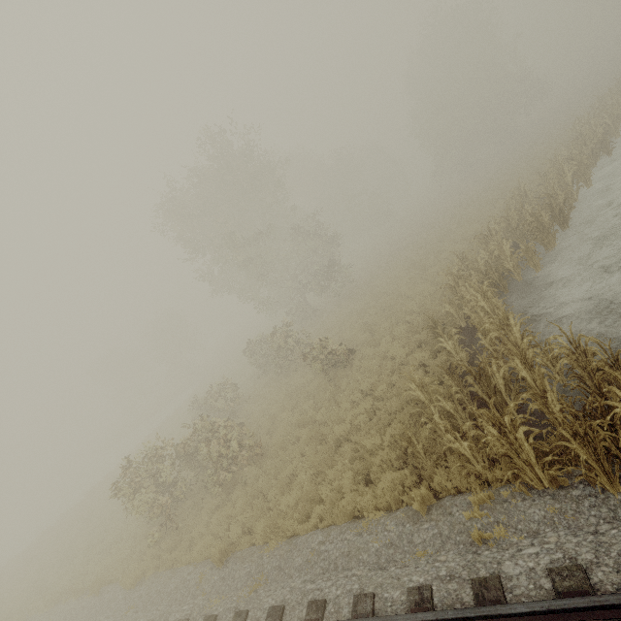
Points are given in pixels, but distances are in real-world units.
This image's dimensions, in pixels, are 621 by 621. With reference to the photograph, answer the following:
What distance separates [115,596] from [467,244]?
22.7 meters

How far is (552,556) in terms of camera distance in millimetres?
4203

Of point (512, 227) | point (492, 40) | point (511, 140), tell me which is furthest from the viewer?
point (511, 140)

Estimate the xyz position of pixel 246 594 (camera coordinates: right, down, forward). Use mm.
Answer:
(-1433, 6398, 7000)

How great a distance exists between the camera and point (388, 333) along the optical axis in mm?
15031

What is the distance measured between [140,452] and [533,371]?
46.7ft

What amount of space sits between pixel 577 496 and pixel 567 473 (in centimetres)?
42

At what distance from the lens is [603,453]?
14.2 ft

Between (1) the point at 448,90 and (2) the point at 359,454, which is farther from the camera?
(1) the point at 448,90

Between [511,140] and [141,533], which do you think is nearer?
[141,533]

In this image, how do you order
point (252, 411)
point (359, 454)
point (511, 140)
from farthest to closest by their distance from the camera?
point (511, 140)
point (252, 411)
point (359, 454)

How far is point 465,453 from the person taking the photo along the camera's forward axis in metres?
6.24

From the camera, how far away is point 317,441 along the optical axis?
1099cm

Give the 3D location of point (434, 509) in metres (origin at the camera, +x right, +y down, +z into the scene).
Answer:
(2.39, 3.85, 5.99)

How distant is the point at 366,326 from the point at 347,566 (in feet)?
39.2

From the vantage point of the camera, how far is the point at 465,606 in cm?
435

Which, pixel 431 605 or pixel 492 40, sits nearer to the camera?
pixel 431 605

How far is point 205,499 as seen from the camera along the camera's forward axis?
12.8m

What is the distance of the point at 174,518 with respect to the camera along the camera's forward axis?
41.4 feet
